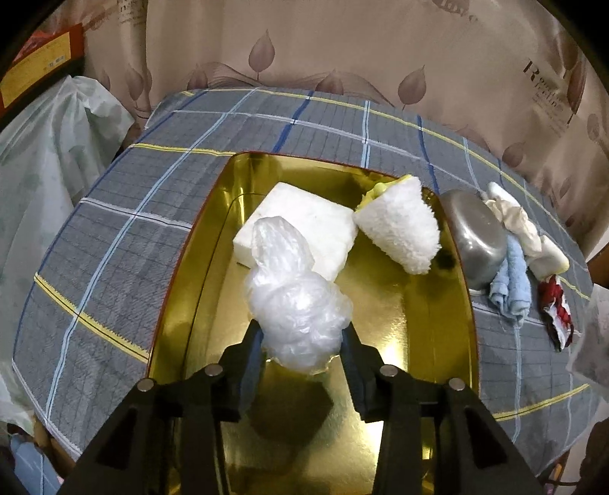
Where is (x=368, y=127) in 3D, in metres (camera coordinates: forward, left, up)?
(0.317, -0.107, 0.214)

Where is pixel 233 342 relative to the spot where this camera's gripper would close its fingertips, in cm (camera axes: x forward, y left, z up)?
(1.4, 4.4, -1.9)

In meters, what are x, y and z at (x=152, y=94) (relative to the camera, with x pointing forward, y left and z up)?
(0.300, 0.295, 0.331)

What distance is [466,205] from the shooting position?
194 mm

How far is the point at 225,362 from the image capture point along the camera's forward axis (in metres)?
0.082

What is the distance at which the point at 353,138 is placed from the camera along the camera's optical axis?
0.954 ft

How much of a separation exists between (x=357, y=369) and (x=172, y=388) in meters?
0.072

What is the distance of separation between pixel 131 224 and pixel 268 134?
0.659 ft

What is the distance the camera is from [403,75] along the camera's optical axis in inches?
11.65

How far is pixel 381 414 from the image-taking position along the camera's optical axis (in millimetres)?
65

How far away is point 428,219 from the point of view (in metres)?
0.154

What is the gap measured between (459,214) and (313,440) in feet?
0.741

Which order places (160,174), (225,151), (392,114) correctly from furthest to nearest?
(392,114), (225,151), (160,174)

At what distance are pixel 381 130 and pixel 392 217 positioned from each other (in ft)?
0.849

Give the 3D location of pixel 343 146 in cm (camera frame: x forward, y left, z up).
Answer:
(27.7, -5.6, 15.1)

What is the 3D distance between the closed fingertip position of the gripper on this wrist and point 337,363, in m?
0.044

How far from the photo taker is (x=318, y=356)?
106 mm

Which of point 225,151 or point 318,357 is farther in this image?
point 225,151

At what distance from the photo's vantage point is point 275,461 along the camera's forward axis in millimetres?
107

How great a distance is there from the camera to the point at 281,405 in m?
0.128

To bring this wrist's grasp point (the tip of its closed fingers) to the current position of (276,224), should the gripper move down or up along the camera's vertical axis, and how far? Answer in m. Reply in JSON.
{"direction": "up", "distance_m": 0.054}

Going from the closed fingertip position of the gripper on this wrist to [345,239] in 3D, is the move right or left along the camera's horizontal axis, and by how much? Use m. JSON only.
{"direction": "right", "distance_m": 0.031}

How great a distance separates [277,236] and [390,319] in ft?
0.358

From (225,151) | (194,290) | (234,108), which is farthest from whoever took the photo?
(234,108)

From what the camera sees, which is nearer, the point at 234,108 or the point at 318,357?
the point at 318,357

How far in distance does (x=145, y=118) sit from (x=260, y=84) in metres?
0.256
